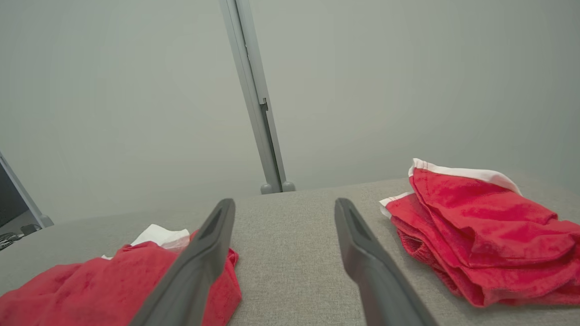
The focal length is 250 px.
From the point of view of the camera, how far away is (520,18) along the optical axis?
1.862 ft

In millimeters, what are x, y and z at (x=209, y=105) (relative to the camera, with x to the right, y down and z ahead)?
(-228, -164, 711)

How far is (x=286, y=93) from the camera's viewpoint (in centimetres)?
68.2

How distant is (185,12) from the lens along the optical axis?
63.1 cm

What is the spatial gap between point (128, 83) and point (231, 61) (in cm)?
31.4

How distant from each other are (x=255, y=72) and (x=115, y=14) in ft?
1.284

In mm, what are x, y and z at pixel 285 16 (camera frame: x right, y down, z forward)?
(-12, -348, 617)

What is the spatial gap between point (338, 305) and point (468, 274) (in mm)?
104

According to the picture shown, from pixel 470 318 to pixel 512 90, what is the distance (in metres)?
0.668

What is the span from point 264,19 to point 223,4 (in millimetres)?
107

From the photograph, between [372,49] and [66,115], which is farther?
[66,115]

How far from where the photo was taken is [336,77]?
655mm

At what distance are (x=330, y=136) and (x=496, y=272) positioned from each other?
55.6 cm

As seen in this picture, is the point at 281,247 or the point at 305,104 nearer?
the point at 281,247

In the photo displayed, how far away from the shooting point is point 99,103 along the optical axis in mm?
733

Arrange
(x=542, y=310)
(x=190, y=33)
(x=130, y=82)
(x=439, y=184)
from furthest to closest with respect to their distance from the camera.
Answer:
(x=130, y=82) → (x=190, y=33) → (x=439, y=184) → (x=542, y=310)

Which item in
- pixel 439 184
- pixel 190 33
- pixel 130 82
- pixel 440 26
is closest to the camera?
pixel 439 184

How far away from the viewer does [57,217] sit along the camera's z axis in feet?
3.009

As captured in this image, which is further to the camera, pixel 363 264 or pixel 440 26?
pixel 440 26

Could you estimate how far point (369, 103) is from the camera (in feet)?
2.199

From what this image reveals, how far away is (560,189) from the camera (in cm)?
33.4

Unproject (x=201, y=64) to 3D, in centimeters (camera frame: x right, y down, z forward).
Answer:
(-23.6, -26.3, 67.4)

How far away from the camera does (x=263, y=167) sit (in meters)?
0.772
